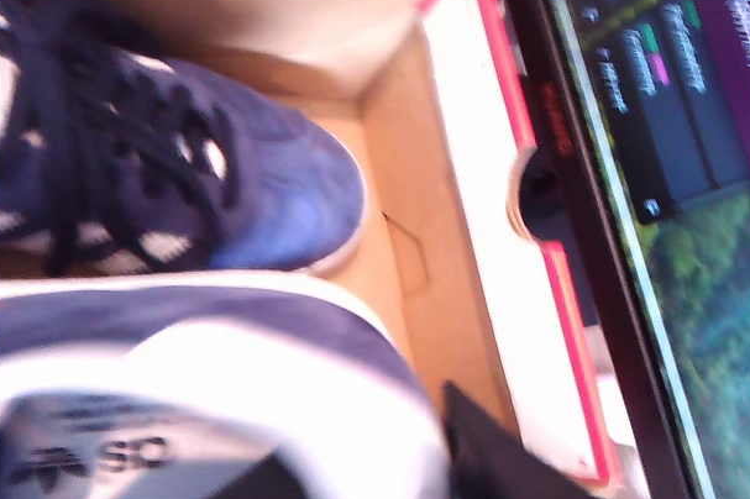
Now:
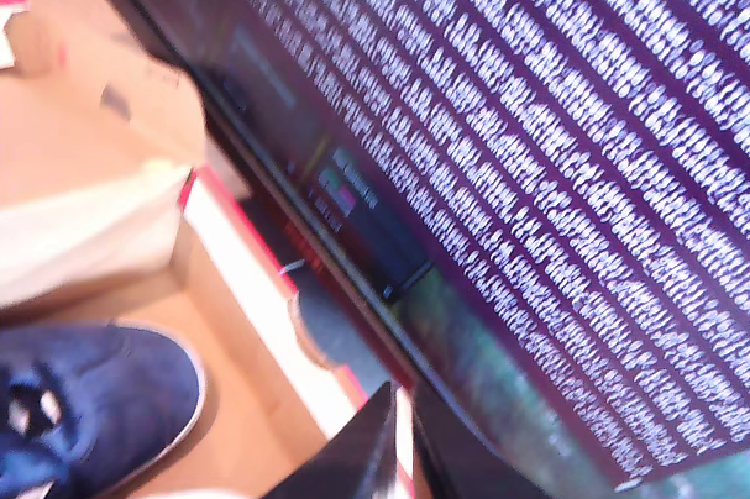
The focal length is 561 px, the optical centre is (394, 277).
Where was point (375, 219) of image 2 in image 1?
[688, 106]
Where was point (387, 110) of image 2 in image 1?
out of view
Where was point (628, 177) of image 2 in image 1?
out of view
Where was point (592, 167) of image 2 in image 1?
out of view
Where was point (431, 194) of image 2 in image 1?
out of view
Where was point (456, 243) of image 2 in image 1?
out of view
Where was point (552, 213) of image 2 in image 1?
out of view
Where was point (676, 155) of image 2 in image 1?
out of view
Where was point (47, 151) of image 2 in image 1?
out of view
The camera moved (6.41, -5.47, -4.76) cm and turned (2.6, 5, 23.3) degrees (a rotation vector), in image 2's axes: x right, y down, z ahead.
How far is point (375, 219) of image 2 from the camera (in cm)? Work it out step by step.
In image 1: (688, 106)
Lens distortion: small
With the camera's turn undone = (688, 106) rotated by (-2.6, -5, -23.3) degrees = (545, 51)
Parallax in x = 545 - 375 = 170 px
Pixels from centre = 545 - 394 = 151 px
Depth = (focal length * move right - pixels from centre * move ahead) / parallax = (561 * 6.41 - 151 * (-4.76)) / 170 = (3596.01 - (-718.76)) / 170 = 4314.77 / 170 = 25.4 cm
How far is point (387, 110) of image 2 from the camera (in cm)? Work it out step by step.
In image 1: out of view, so can't triangulate
Depth by eye ≈ 22.9 cm
